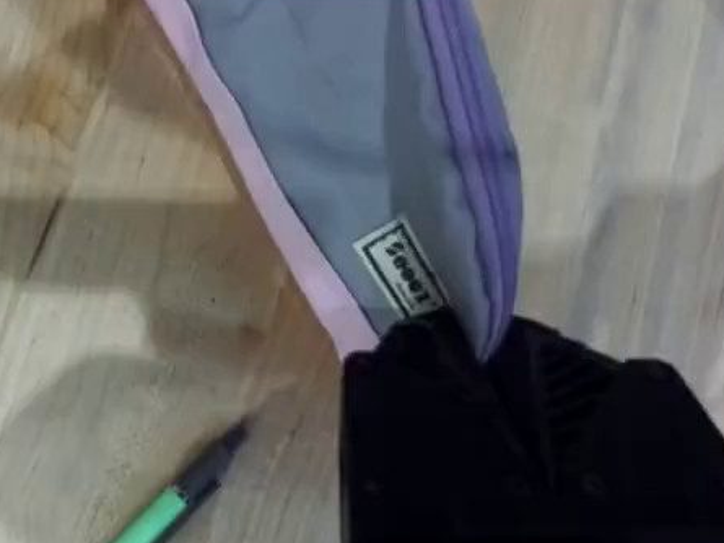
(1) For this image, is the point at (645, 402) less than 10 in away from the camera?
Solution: Yep
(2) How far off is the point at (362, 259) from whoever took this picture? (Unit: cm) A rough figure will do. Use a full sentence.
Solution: Seen from the camera, the point at (362, 259) lies at a depth of 21 cm.
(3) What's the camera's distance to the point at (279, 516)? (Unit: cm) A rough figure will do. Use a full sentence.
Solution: The estimated depth of the point at (279, 516) from the camera is 24 cm.
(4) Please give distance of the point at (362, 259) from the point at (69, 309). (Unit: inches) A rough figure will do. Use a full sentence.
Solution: The distance from the point at (362, 259) to the point at (69, 309) is 4 in.
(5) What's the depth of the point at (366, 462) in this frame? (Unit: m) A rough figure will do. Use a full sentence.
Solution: The depth of the point at (366, 462) is 0.13 m.
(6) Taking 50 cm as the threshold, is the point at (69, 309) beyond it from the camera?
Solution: Nope
